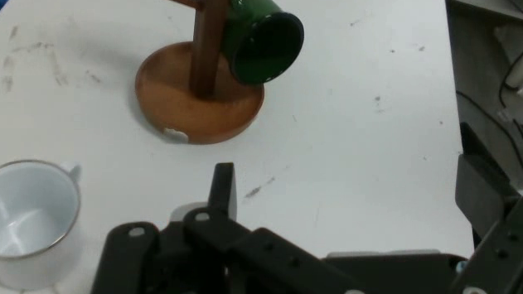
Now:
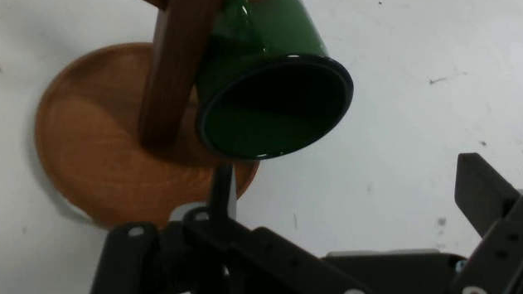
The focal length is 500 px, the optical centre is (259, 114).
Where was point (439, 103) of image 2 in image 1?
[360, 37]
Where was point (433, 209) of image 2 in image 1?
[372, 95]
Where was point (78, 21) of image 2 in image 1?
[129, 44]
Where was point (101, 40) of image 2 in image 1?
[146, 51]
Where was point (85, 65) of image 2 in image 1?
[148, 63]
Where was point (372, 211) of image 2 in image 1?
[336, 104]
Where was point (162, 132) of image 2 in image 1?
[207, 84]
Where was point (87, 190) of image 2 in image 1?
[177, 125]
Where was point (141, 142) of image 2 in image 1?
[196, 95]
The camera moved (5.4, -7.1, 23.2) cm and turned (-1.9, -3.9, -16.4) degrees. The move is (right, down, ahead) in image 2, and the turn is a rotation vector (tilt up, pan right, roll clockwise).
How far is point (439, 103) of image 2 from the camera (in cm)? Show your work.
Match in image 1: (360, 37)
Lens distortion: small
Without the rotation = (360, 37) rotated by (1.9, 3.9, 16.4) degrees = (417, 56)
Parallax in y = 56 - 103 = -47 px
Pixels from centre = 56 - 114 = -58 px
Depth = (focal length · move down - pixels from centre · move ahead) / parallax = (500 · (-7.1) - (-58) · 23.2) / (-47) = (-3550 - (-1345.6)) / (-47) = -2204.4 / (-47) = 46.9 cm
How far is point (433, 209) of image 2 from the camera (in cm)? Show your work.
Match in image 1: (372, 95)
Lens distortion: small
Without the rotation = (372, 95) rotated by (1.9, 3.9, 16.4) degrees = (411, 116)
Parallax in y = 116 - 209 = -93 px
Pixels from centre = 116 - 114 = 2 px
Depth = (focal length · move down - pixels from centre · move ahead) / parallax = (500 · (-7.1) - 2 · 23.2) / (-93) = (-3550 - 46.4) / (-93) = -3596.4 / (-93) = 38.7 cm
